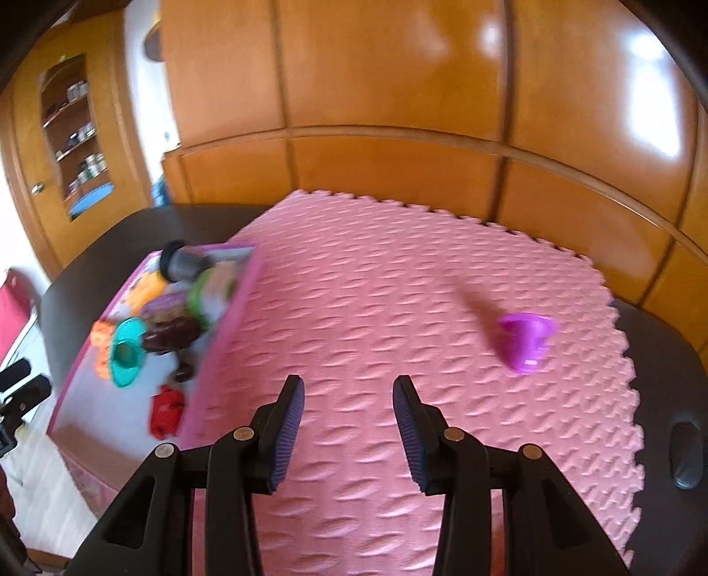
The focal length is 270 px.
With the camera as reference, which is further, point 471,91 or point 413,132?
point 413,132

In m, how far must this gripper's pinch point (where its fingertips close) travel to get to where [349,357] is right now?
0.102

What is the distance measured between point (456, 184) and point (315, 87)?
289 millimetres

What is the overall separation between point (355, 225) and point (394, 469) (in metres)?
0.322

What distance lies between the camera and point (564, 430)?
0.529 feet

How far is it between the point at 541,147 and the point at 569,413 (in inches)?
14.01

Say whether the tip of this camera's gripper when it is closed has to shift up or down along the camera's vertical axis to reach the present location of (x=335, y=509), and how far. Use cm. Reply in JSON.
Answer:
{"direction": "down", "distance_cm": 9.5}

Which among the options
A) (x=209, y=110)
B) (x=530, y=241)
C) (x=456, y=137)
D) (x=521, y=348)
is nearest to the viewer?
(x=521, y=348)

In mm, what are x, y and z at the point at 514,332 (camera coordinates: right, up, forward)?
(145, -20, 206)

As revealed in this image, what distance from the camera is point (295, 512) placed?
14.2 cm

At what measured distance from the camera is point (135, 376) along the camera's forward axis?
0.204 meters

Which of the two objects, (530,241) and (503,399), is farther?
(530,241)

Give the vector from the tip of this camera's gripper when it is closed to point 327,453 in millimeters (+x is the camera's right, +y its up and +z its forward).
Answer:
(-16, -65, 44)

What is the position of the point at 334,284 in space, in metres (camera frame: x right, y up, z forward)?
(-0.015, 0.027, 0.297)

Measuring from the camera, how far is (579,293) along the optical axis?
10.75 inches

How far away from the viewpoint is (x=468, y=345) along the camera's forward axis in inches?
9.17

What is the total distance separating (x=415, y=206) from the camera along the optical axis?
42.8cm

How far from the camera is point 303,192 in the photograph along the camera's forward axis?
0.489 m

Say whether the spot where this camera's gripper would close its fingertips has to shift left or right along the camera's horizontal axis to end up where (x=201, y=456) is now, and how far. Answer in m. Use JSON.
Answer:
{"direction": "left", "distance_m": 0.046}

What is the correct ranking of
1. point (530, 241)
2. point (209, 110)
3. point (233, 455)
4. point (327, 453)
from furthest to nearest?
point (209, 110)
point (530, 241)
point (327, 453)
point (233, 455)

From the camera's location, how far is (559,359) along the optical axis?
211mm

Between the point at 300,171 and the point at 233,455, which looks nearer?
the point at 233,455

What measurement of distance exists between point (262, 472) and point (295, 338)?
0.187 m

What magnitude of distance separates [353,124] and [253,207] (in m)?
0.291

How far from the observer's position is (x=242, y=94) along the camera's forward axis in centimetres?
38.8

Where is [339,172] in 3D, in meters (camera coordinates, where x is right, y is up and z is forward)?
(-0.016, 0.250, 0.452)

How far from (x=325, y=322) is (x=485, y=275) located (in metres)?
0.200
